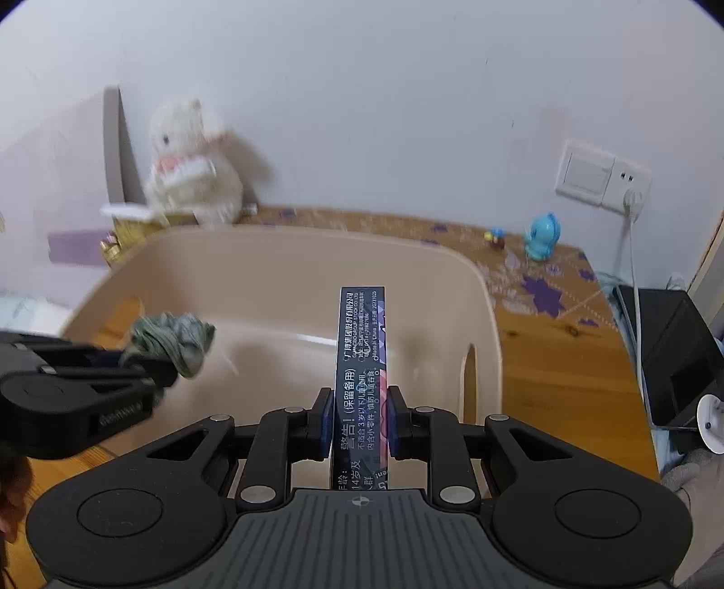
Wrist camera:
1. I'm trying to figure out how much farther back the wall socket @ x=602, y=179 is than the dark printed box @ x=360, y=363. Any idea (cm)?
~26.8 cm
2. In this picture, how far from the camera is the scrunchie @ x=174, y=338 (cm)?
~20.0 cm
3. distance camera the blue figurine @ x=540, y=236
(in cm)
~43.4 cm
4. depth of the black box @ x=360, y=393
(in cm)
~12.8 cm
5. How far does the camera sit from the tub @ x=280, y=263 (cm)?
~28.6 cm
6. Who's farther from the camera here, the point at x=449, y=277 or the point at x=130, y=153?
the point at x=130, y=153
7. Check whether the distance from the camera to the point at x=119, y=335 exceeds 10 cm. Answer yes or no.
yes
